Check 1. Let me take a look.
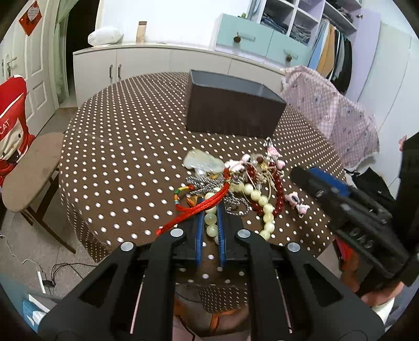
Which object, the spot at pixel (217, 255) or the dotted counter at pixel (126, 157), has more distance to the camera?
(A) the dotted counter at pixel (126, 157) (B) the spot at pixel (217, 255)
A
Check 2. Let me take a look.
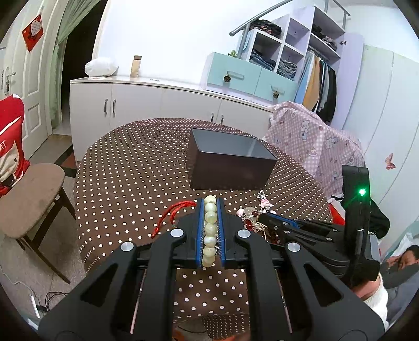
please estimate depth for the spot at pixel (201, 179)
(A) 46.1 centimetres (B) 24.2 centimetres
B
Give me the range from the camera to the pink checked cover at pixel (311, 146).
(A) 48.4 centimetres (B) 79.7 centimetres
B
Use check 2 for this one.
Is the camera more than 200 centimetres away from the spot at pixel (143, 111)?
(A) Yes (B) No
B
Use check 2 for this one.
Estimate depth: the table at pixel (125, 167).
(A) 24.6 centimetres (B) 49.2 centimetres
A
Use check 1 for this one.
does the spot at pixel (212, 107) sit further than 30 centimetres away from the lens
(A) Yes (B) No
B
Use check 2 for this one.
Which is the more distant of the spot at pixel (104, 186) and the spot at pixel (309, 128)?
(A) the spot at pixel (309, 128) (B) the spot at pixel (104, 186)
A
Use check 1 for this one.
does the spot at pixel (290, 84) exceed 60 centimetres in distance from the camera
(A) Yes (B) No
A
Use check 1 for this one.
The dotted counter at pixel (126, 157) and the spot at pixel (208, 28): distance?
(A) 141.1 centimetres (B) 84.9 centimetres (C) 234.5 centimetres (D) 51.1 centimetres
A
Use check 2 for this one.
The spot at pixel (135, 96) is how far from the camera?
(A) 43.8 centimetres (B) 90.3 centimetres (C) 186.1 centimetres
B
